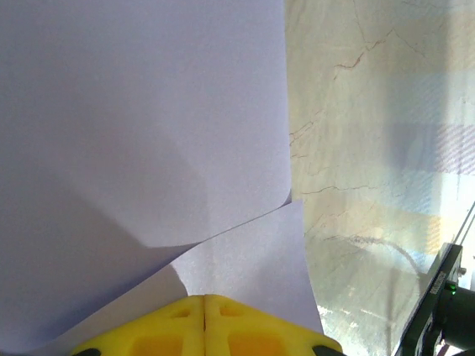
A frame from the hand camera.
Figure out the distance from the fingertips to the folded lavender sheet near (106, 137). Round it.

roughly 2 inches

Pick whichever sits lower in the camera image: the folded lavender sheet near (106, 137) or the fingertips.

the fingertips

